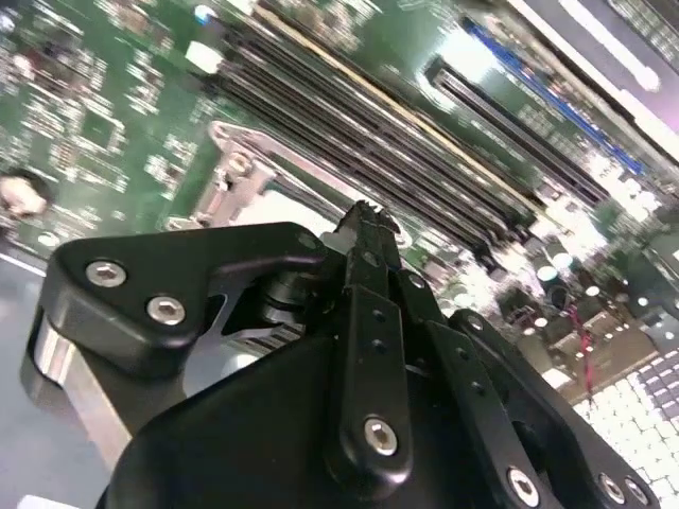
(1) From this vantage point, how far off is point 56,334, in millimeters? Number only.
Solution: 69
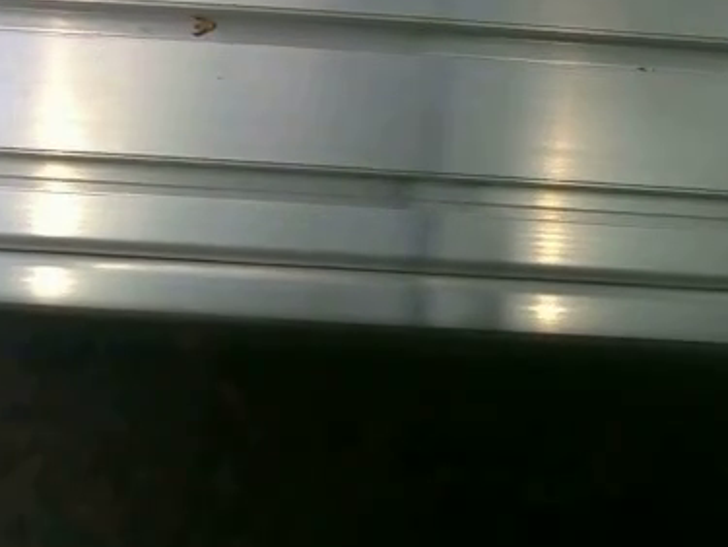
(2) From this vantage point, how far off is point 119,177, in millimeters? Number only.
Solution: 196
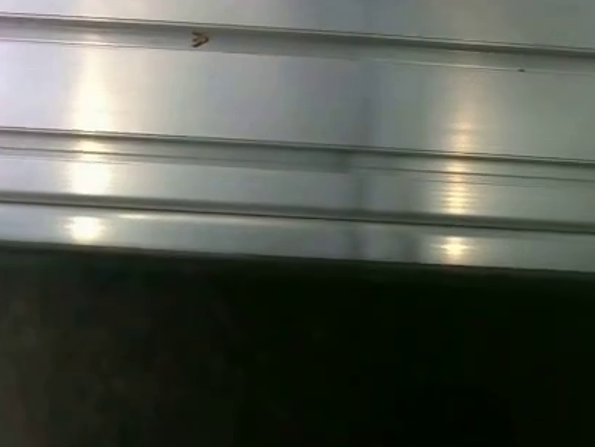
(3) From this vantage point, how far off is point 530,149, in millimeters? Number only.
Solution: 211
